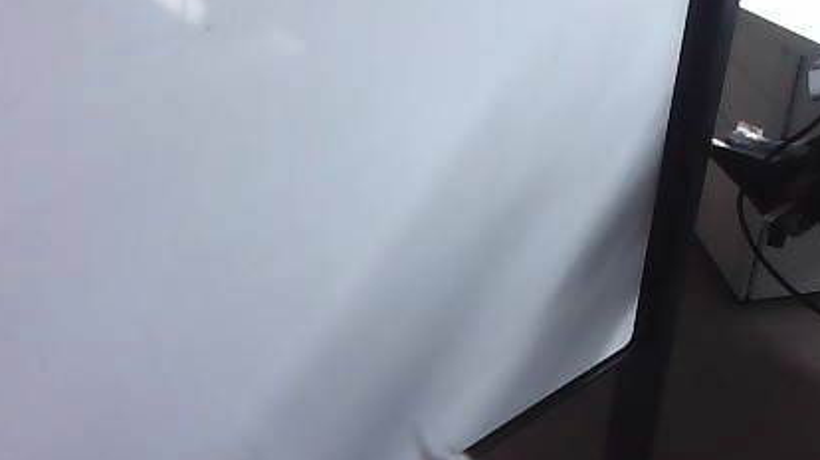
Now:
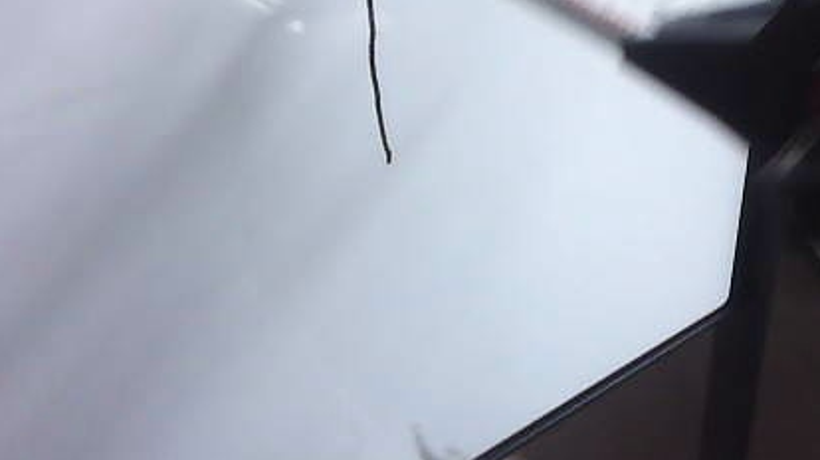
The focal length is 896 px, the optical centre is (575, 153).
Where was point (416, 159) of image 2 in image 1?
[334, 221]
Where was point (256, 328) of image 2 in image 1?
[164, 390]
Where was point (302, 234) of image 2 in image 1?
[214, 298]
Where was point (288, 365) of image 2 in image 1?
[195, 424]
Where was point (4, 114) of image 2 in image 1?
out of view
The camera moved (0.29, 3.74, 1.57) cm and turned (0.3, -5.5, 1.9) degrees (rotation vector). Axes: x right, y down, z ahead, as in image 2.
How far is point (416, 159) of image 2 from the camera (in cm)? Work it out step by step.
In image 1: (334, 221)
Lens distortion: small
With the camera's turn undone = (334, 221) rotated by (-0.3, 5.5, -1.9) degrees = (426, 231)
Shift in y = 231 - 159 = 72 px
Pixels from centre = 231 - 153 = 78 px
Depth = (focal length × move down - pixels from centre × move ahead) / shift = (896 × 3.74 - 78 × 1.57) / 72 = (3351.04 - 122.46) / 72 = 3228.58 / 72 = 44.8 cm
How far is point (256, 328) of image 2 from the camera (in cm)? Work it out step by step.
In image 1: (164, 390)
Lens distortion: small
With the camera's turn undone = (164, 390) rotated by (-0.3, 5.5, -1.9) degrees = (271, 398)
Shift in y = 398 - 328 = 70 px
Pixels from centre = 398 - 153 = 245 px
Depth = (focal length × move down - pixels from centre × move ahead) / shift = (896 × 3.74 - 245 × 1.57) / 70 = (3351.04 - 384.65) / 70 = 2966.39 / 70 = 42.4 cm
